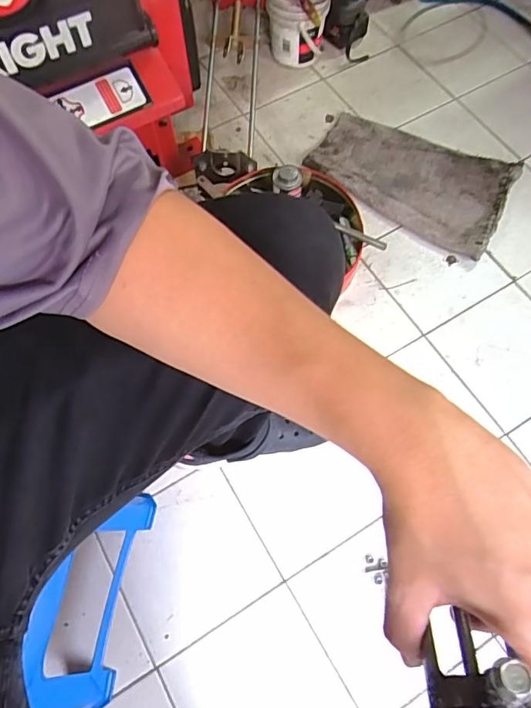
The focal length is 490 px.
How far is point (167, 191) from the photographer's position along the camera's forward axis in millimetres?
262

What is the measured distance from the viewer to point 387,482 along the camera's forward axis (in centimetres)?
21.6

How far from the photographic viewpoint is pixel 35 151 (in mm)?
210

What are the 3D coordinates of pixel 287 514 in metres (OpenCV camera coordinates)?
(0.032, 0.232, 0.709)

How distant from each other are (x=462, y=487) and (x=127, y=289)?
0.181 metres

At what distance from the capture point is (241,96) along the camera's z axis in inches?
41.29

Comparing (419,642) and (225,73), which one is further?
(225,73)

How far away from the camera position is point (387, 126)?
3.322 ft

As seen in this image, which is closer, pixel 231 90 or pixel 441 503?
pixel 441 503

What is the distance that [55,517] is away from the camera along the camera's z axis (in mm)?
346

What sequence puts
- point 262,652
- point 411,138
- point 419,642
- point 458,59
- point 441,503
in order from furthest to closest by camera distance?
point 458,59 > point 411,138 > point 262,652 > point 419,642 > point 441,503

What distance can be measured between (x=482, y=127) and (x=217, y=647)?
1.054 meters

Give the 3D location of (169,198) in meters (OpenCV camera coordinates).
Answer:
(-0.051, -0.082, 0.262)

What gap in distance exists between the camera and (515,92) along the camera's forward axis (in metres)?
1.071

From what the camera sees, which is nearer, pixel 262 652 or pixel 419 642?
pixel 419 642

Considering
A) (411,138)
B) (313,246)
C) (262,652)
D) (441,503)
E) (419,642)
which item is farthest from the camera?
(411,138)

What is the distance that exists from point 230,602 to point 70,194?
0.605m

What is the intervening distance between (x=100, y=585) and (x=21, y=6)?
0.730 meters

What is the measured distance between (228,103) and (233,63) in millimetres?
85

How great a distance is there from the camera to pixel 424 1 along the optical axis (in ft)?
3.817

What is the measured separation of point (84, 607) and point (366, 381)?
0.621 meters

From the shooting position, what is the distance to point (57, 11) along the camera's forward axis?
60.6cm

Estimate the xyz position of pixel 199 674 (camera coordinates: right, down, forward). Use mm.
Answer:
(-85, 414, 629)
